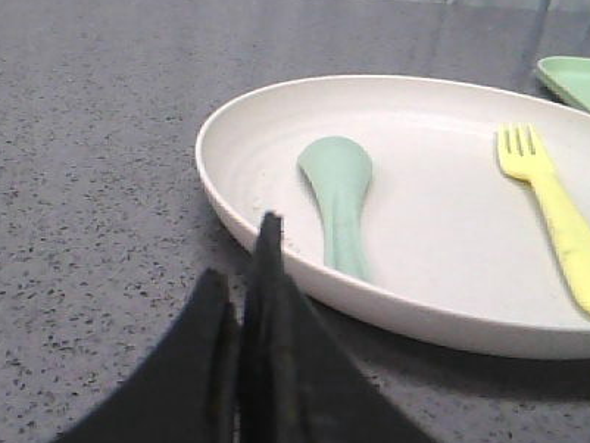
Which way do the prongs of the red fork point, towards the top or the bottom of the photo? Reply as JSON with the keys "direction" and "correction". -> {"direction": "top", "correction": "The fork is yellow, not red."}
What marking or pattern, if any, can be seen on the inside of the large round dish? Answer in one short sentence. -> The inside of the dish is plain, with no visible pattern.
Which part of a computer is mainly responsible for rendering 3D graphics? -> The graphics processor (GPU)
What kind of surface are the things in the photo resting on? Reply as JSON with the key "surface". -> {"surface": "grey speckled stone-like countertop"}
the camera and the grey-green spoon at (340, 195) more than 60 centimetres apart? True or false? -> false
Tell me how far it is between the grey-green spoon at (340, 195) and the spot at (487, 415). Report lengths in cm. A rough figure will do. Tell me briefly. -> Straight line: 12 centimetres.
